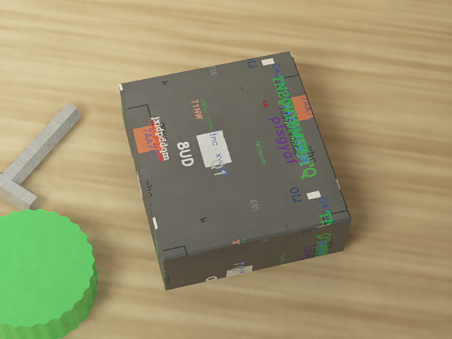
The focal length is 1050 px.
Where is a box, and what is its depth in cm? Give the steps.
Location: (232, 169)
Edges: (214, 66), (259, 269)
Span in the image = √((259 - 214)² + (269 - 66)²) = 208 px
Real span ≈ 8.8 cm
Depth = focal length × real span / span in the image = 1050 × 8.8 / 208 = 44.4 cm
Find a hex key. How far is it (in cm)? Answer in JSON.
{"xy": [33, 158], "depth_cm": 44.4}
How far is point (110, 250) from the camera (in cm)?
43.1
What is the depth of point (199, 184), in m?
0.415
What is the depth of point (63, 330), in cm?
40.5
